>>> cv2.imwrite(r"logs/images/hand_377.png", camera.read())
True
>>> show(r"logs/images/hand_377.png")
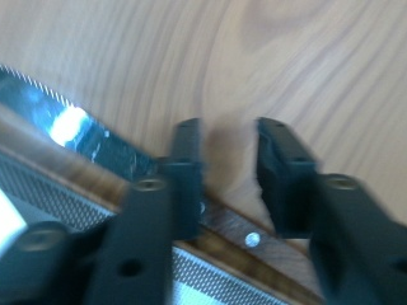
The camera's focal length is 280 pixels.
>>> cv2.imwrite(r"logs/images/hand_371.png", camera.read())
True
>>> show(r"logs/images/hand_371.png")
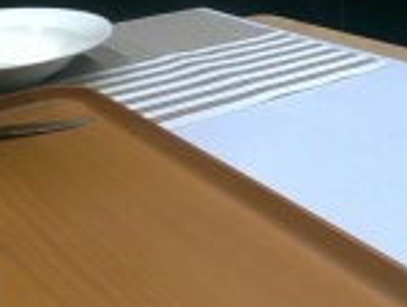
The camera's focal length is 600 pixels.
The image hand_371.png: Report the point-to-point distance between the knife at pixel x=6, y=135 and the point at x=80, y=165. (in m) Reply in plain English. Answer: Approximately 0.068 m.
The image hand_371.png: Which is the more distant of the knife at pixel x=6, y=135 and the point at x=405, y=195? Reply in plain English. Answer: It would be the knife at pixel x=6, y=135.
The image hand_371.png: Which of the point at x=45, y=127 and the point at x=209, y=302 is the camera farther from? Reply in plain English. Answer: The point at x=45, y=127 is the farther one.
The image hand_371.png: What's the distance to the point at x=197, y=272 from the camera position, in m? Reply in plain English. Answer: It's 0.250 m away.
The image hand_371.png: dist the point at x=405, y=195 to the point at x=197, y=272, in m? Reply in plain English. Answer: ~0.128 m
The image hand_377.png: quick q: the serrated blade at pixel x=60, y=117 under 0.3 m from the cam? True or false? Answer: True
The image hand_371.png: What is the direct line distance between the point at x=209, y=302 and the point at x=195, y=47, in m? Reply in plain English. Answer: Straight line: 0.379 m.
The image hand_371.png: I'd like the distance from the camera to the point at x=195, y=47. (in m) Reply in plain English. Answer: Maybe 0.575 m.
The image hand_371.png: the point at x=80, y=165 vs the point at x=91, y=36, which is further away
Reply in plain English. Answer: That's the point at x=91, y=36.
